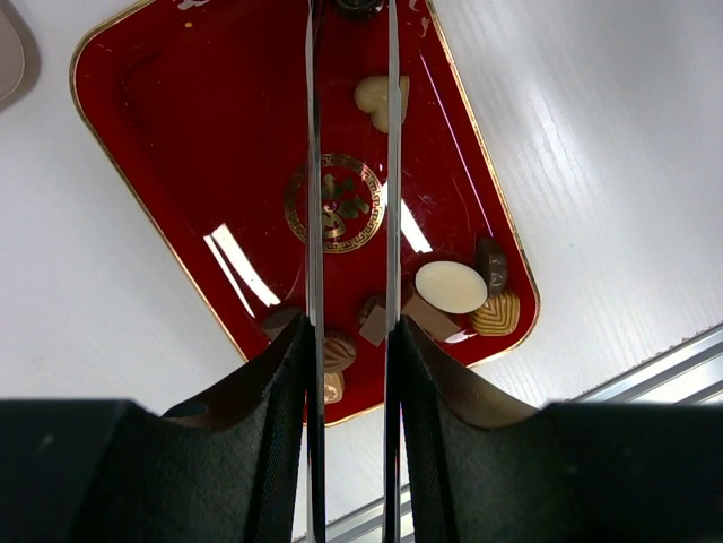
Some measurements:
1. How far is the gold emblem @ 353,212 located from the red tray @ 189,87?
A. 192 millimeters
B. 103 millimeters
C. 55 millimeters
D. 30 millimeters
B
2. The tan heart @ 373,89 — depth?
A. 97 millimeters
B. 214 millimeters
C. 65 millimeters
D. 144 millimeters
B
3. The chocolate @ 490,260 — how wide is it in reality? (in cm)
1.6 centimeters
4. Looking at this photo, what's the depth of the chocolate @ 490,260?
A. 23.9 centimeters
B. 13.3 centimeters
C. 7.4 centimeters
A
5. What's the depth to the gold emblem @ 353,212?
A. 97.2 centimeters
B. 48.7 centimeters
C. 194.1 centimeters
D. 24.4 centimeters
D
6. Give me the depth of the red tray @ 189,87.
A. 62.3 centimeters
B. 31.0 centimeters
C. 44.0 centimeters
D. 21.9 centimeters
D
